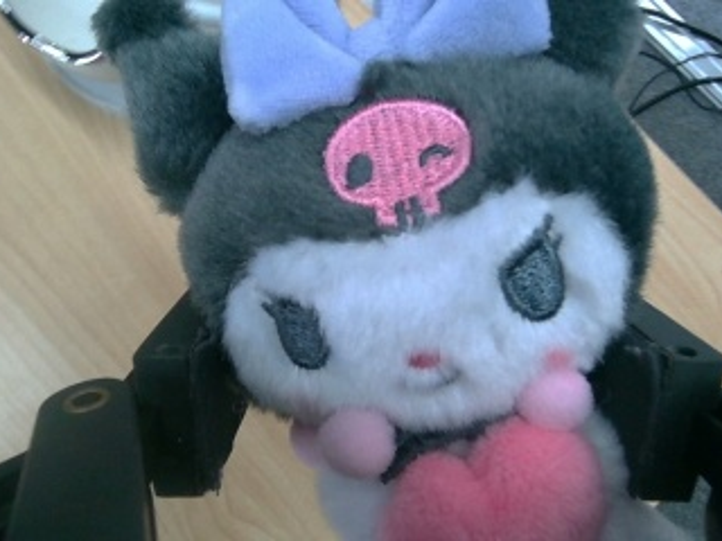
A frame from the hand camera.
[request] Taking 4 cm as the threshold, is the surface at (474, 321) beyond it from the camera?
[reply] yes
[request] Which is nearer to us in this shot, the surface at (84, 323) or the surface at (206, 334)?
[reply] Looks like the surface at (206, 334).
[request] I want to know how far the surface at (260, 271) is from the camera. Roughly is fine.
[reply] About 7 cm from the camera.
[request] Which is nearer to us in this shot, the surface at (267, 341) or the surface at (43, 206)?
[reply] Going with the surface at (267, 341).
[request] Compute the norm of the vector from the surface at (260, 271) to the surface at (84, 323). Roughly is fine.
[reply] That's roughly 28 cm.
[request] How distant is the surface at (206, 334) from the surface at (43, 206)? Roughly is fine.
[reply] 30 cm
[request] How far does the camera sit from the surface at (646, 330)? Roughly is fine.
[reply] Around 8 cm.
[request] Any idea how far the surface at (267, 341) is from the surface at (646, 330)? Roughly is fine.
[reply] roughly 6 cm
